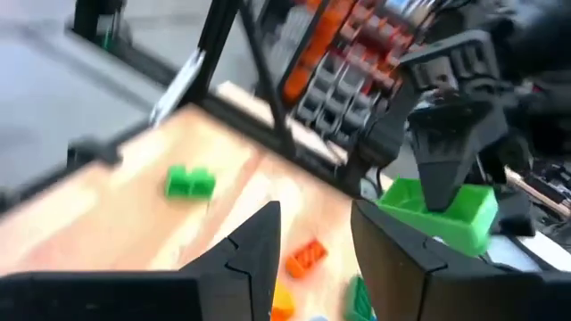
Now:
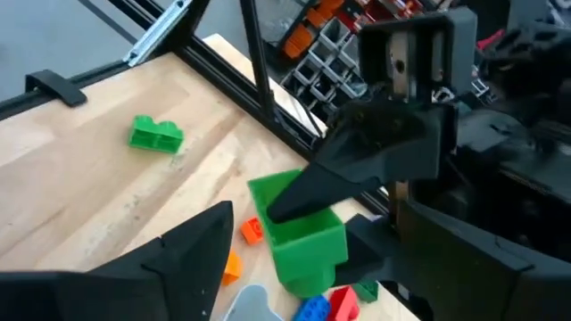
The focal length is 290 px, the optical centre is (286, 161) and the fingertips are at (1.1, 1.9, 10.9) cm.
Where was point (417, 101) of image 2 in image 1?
[463, 93]
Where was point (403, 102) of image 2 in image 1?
[457, 96]
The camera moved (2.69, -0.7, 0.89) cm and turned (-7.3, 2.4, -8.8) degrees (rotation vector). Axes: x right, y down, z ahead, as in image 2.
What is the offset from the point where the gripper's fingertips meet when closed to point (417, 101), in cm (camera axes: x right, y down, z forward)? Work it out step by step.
Same point in image 1: (463, 93)
Lens distortion: small
Corrected for the turn = (463, 93) rotated by (7.3, -2.4, 8.8) degrees = (463, 83)
Shift in x = 463 - 417 = 46 px
Pixels from centre = 463 - 286 = 177 px
Depth = (focal length · move right - pixels from centre · move ahead) / shift = (290 · 2.69 - 177 · 0.89) / 46 = (780.1 - 157.53) / 46 = 622.57 / 46 = 13.5 cm
Right of the camera = (x - centre x) · depth / focal length = (417 - 286) · 13.5 / 290 = 6.1 cm
Down from the camera = (y - centre y) · depth / focal length = (101 - 161) · 13.5 / 290 = -2.8 cm
Offset = (right, down, depth) - fingertips = (6.1, -2.8, 13.5) - (1.1, 1.9, 10.9) = (5.0, -4.7, 2.6) cm
Would closing now pinch that exact spot? no
